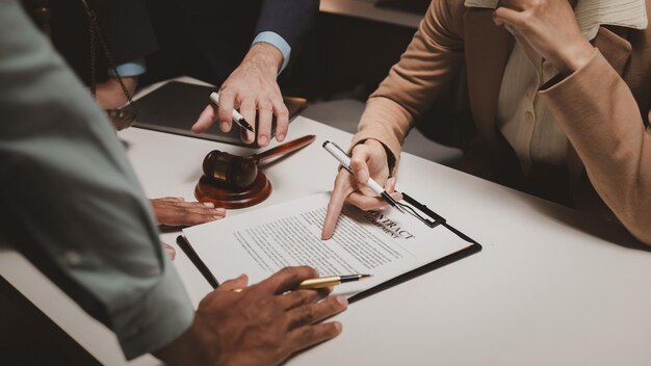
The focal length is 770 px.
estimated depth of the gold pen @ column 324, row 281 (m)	0.681
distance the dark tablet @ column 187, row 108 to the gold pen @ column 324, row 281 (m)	0.471
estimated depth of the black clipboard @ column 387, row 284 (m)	0.704
